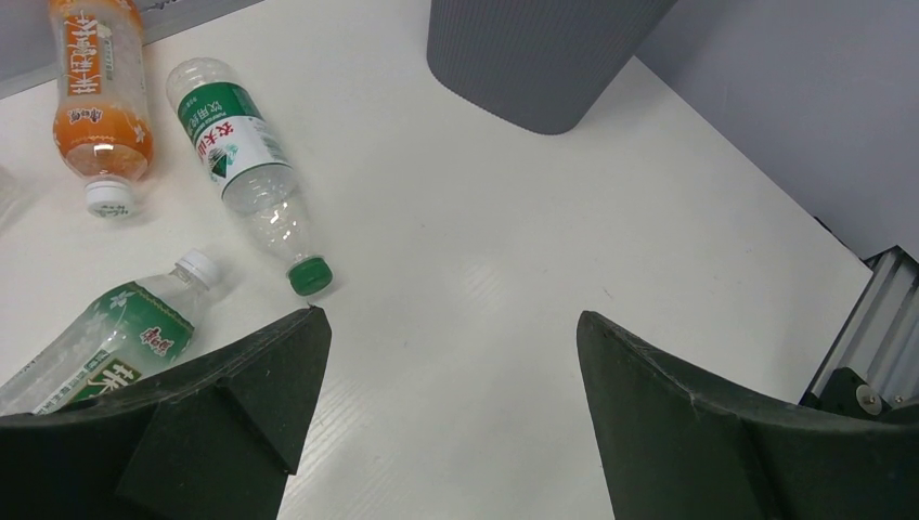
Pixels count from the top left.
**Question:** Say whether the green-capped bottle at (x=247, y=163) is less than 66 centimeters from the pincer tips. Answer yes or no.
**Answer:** yes

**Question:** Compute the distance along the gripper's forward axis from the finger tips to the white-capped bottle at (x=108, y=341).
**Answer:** 6.6 centimeters

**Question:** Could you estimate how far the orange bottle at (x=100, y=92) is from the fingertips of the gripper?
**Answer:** 38.5 centimeters

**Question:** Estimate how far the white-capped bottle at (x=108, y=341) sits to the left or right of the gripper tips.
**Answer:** 22.5 centimeters left

